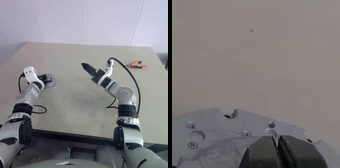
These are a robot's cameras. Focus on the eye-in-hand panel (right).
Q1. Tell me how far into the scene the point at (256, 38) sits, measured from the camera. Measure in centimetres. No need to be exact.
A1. Around 24 centimetres.

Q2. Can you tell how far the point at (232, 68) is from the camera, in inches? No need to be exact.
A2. Around 8 inches.

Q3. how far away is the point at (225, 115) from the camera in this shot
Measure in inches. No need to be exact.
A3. Around 5 inches.

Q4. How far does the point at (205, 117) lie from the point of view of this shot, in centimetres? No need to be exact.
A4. Around 13 centimetres.

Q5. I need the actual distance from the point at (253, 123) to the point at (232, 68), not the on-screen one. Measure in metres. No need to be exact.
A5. Around 0.08 metres.

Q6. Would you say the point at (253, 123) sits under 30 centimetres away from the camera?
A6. Yes.

